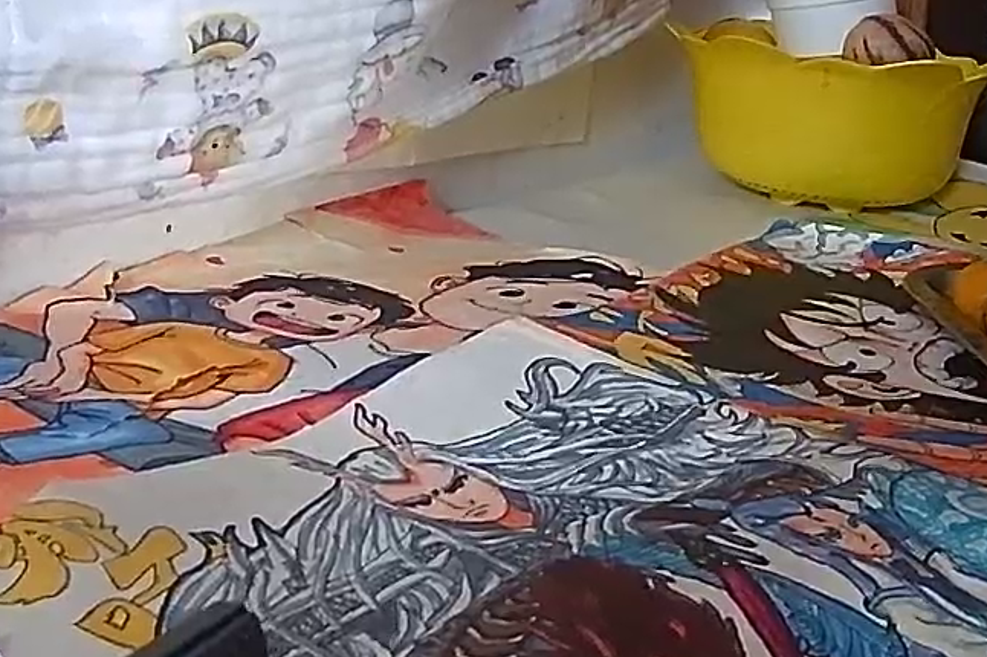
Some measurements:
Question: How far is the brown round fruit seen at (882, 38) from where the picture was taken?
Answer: 24.7in

